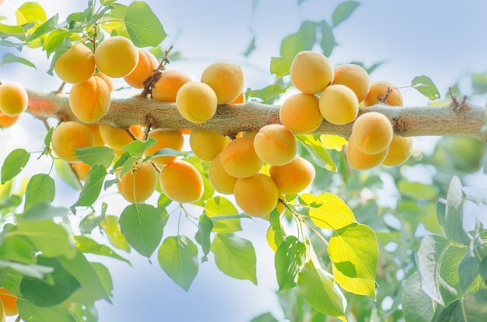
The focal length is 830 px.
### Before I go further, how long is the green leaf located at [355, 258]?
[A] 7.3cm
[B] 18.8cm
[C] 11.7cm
[A] 7.3cm

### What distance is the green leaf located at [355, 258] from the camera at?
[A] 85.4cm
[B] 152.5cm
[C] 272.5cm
[A] 85.4cm

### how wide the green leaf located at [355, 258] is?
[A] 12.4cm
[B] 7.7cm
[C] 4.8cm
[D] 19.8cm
[C] 4.8cm

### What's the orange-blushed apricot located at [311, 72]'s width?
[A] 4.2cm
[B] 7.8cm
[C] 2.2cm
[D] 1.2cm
[A] 4.2cm

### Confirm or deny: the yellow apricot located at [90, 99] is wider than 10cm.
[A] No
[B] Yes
[A] No

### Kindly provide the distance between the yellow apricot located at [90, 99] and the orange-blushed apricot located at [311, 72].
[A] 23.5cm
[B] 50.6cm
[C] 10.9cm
[A] 23.5cm

